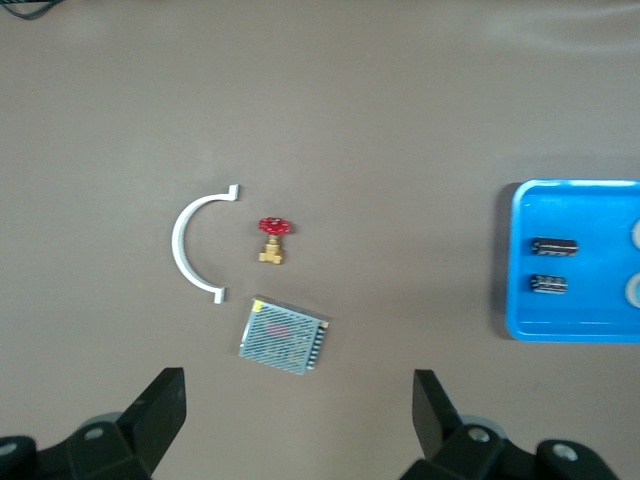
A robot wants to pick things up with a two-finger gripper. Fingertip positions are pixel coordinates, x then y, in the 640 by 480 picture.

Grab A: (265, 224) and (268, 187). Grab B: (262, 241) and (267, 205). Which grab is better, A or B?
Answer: B

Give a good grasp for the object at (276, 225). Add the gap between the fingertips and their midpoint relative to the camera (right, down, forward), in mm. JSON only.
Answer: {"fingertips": [[274, 239], [279, 212]], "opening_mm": 44, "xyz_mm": [-77, -30, 639]}

